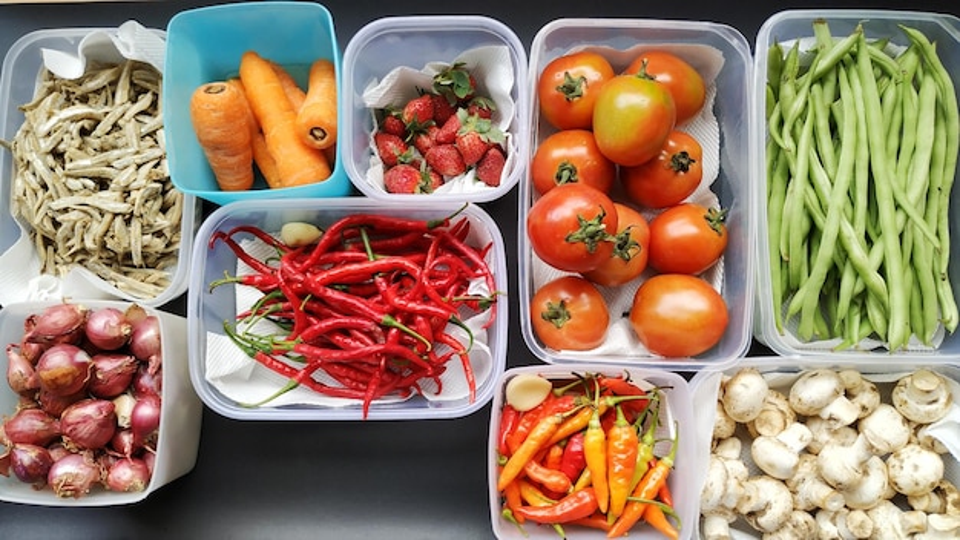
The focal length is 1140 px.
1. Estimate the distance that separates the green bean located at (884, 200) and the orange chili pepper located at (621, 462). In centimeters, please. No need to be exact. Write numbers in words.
Twenty-four centimetres.
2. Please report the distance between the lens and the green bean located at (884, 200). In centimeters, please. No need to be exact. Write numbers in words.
Seventy-three centimetres.
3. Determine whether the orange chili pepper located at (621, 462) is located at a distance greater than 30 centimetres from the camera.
Yes.
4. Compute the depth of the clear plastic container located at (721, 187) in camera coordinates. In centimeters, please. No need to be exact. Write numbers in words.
Seventy-nine centimetres.
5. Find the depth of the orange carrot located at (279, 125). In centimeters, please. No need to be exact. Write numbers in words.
Seventy-six centimetres.
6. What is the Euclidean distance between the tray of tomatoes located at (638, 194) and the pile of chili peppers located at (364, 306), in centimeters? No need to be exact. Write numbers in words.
Twenty centimetres.
